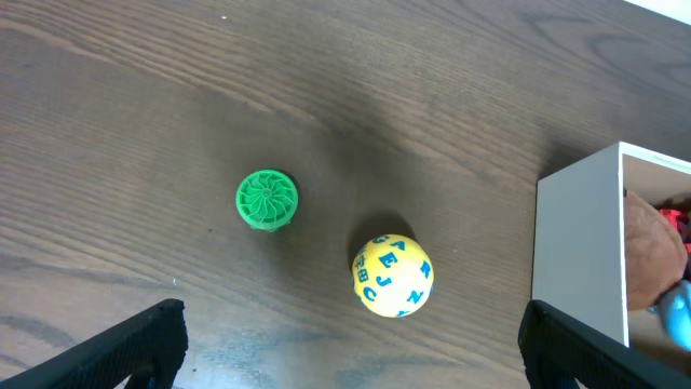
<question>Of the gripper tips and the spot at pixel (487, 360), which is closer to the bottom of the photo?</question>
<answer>The spot at pixel (487, 360) is nearer the bottom of the photo than the gripper tips.</answer>
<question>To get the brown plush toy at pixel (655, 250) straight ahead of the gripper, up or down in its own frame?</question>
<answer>The gripper should go down.</answer>
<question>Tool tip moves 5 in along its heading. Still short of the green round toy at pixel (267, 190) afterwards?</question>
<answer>yes</answer>
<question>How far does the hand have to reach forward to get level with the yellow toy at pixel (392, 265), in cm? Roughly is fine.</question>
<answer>14 cm more.</answer>
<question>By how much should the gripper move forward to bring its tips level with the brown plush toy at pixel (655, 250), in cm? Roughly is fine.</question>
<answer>16 cm from the fingertips.</answer>
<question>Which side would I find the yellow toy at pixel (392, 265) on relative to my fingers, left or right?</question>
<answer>Right, I think.</answer>
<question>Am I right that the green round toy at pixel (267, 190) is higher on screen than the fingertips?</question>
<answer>Yes.</answer>
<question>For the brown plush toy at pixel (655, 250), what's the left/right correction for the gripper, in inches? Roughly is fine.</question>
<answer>It comes to 10 in right.</answer>
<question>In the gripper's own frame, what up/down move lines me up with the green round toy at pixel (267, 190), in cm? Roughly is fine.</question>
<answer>You'd move 6 cm down.</answer>
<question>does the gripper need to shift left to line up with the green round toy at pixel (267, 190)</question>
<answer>yes</answer>
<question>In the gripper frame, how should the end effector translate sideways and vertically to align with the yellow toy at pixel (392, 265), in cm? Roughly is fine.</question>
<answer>Move the gripper 3 cm right and 9 cm down.</answer>
